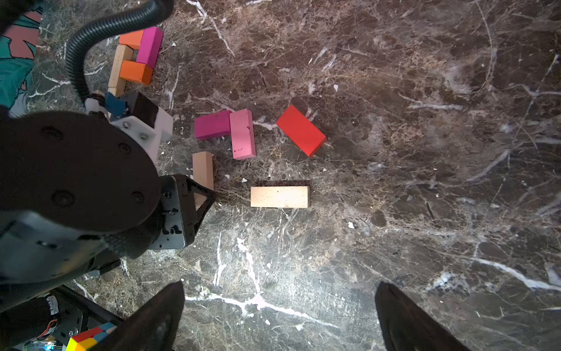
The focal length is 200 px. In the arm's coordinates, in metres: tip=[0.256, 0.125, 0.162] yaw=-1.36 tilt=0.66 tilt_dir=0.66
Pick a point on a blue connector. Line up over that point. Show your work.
Blue connector: pixel (115, 105)
Spot straight below the gripper: (319, 240)
Gap right in the image ≈ -0.164 m
Gap up in the image ≈ 0.123 m
Image right, in the arm's axes = (cos(yaw), sin(yaw)) = (cos(-1.36), sin(-1.36)) = (0.209, -0.978)
Image up, in the arm's axes = (-sin(yaw), cos(yaw)) = (0.978, 0.209)
Move = gap right · image right + gap up · image up = -0.164 · (0.209, -0.978) + 0.123 · (0.978, 0.209) = (0.086, 0.186) m
Goal = tip + move = (0.256, 0.125) + (0.086, 0.186) = (0.342, 0.311) m
Length of the move = √(0.086² + 0.186²) = 0.205 m
Already lined up (within 0.02 m)? 0.205 ≥ 0.02, so no
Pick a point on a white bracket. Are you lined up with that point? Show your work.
White bracket: pixel (145, 127)
Spot straight below the gripper: (319, 240)
Gap right in the image ≈ -0.151 m
Gap up in the image ≈ 0.109 m
Image right, in the arm's axes = (cos(yaw), sin(yaw)) = (cos(-1.36), sin(-1.36)) = (0.209, -0.978)
Image up, in the arm's axes = (-sin(yaw), cos(yaw)) = (0.978, 0.209)
Move = gap right · image right + gap up · image up = -0.151 · (0.209, -0.978) + 0.109 · (0.978, 0.209) = (0.075, 0.170) m
Goal = tip + move = (0.256, 0.125) + (0.075, 0.170) = (0.331, 0.295) m
Length of the move = √(0.075² + 0.170²) = 0.186 m
Lined up (within 0.02 m)? 0.186 ≥ 0.02, so no
